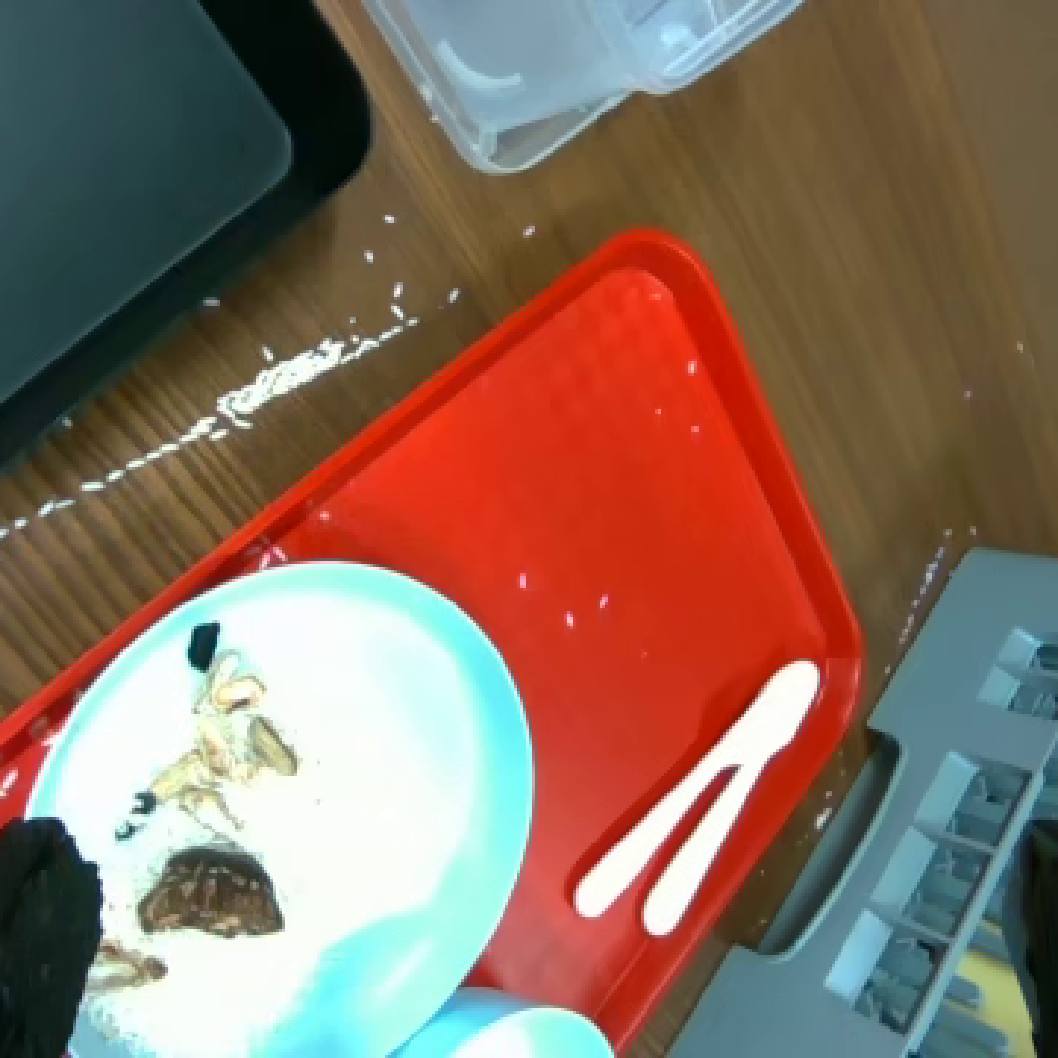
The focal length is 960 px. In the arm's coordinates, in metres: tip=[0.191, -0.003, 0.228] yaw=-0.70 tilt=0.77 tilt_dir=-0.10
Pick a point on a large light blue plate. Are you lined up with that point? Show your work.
Large light blue plate: pixel (395, 700)
Going straight down, the gripper lands at: (41, 605)
Error right in the image ≈ 0.115 m
Error up in the image ≈ -0.042 m
Image right, in the arm's axes = (cos(yaw), sin(yaw)) = (cos(-0.70), sin(-0.70)) = (0.765, -0.644)
Image up, in the arm's axes = (-sin(yaw), cos(yaw)) = (0.644, 0.765)
Move = error right * image right + error up * image up = 0.115 * (0.765, -0.644) + (-0.042) * (0.644, 0.765) = (0.061, -0.106) m
New position = tip + move = (0.191, -0.003) + (0.061, -0.106) = (0.252, -0.109) m
Distance to move = sqrt(0.061^2 + (-0.106)^2) = 0.122 m
Lined up (within 0.02 m)? 0.122 >= 0.02, so no
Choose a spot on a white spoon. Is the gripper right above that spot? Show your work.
White spoon: pixel (762, 730)
Going straight down, the gripper lands at: (41, 605)
Error right in the image ≈ 0.325 m
Error up in the image ≈ -0.086 m
Image right, in the arm's axes = (cos(yaw), sin(yaw)) = (cos(-0.70), sin(-0.70)) = (0.765, -0.644)
Image up, in the arm's axes = (-sin(yaw), cos(yaw)) = (0.644, 0.765)
Move = error right * image right + error up * image up = 0.325 * (0.765, -0.644) + (-0.086) * (0.644, 0.765) = (0.193, -0.275) m
New position = tip + move = (0.191, -0.003) + (0.193, -0.275) = (0.384, -0.278) m
Distance to move = sqrt(0.193^2 + (-0.275)^2) = 0.336 m
Lined up (within 0.02 m)? 0.336 >= 0.02, so no
